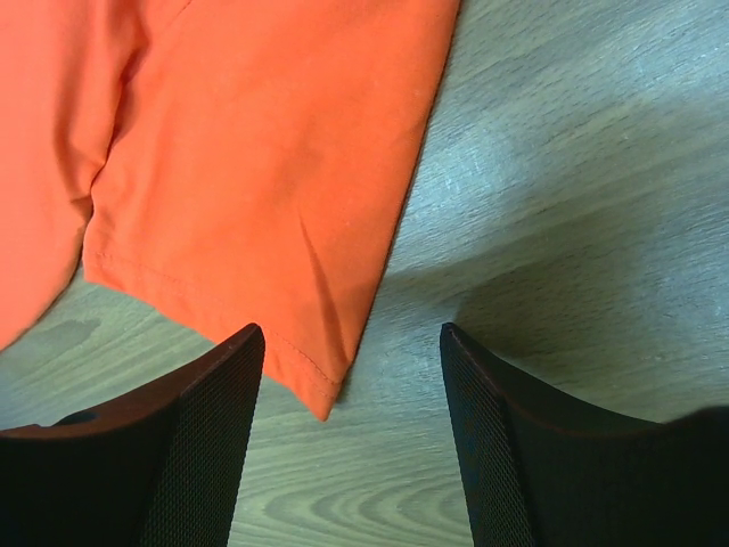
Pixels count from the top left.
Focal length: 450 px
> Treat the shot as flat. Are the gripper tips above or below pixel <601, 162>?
The gripper tips appear below pixel <601, 162> in the shot.
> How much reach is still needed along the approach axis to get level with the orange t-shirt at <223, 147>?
Around 7.8 centimeters forward.
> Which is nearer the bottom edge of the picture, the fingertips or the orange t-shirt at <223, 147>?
The fingertips are nearer the bottom of the picture than the orange t-shirt at <223, 147>.
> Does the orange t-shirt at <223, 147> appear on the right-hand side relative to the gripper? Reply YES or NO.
NO
